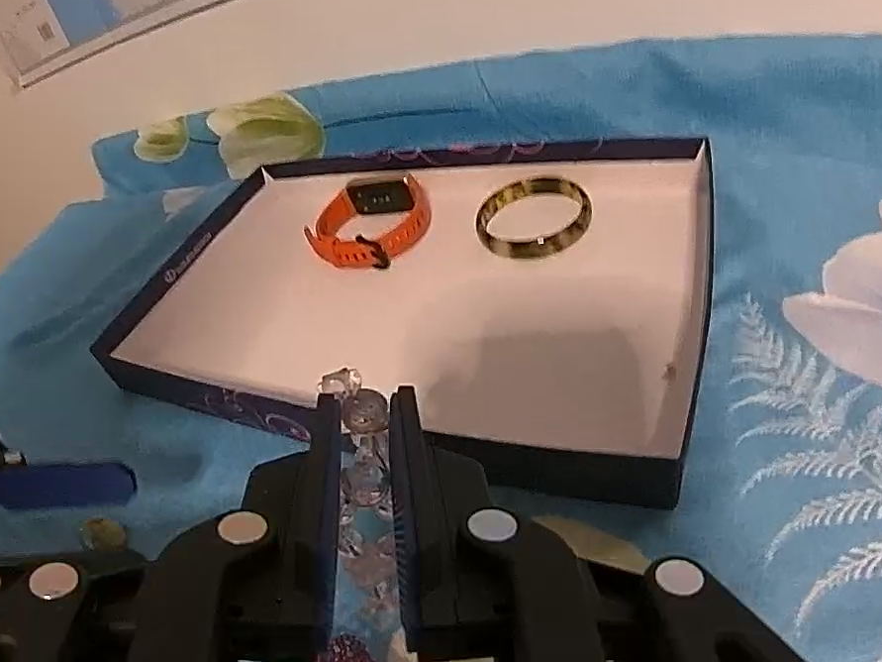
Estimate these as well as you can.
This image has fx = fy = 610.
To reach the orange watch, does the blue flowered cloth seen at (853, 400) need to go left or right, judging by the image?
left
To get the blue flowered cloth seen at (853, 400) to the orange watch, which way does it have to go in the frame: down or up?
up
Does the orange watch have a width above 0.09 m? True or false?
false
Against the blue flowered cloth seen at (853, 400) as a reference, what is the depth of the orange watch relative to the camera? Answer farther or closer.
farther
